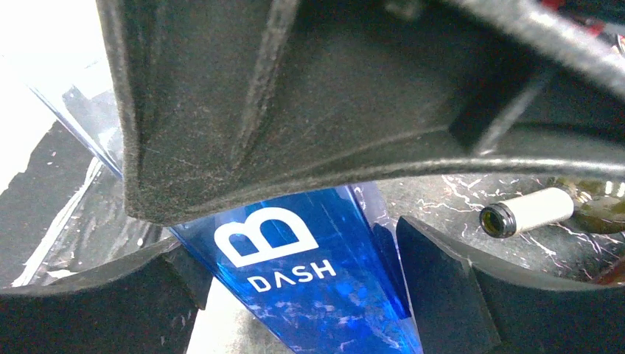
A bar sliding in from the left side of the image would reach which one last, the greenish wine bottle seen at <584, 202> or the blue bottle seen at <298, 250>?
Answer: the greenish wine bottle
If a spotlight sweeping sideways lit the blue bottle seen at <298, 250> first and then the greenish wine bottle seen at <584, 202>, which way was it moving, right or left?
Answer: right
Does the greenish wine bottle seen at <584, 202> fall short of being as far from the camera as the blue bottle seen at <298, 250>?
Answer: no
